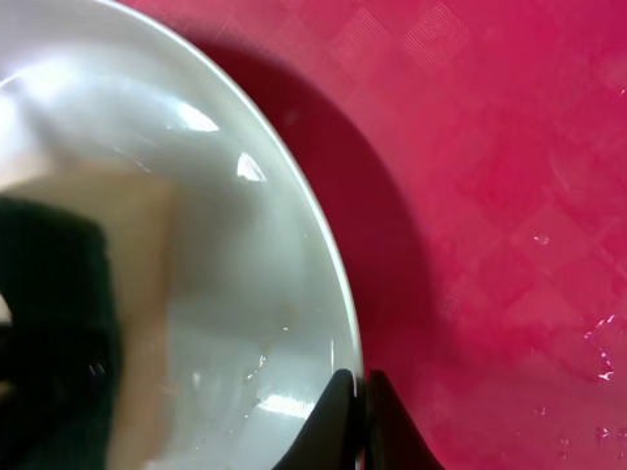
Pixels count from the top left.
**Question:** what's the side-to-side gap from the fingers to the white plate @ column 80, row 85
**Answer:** Left: 3.1 in

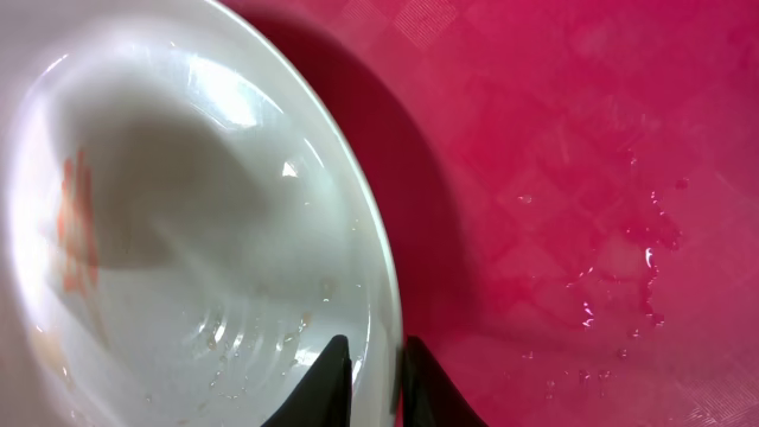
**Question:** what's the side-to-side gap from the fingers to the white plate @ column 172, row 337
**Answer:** Left: 2.8 in

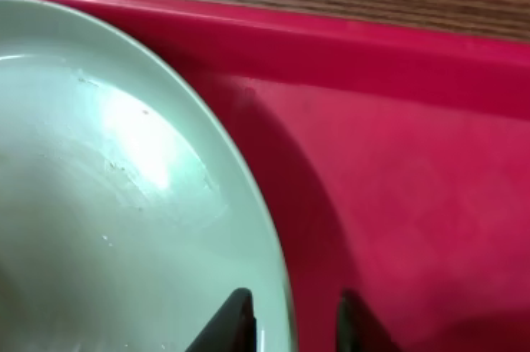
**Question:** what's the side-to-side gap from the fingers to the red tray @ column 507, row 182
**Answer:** Right: 2.1 in

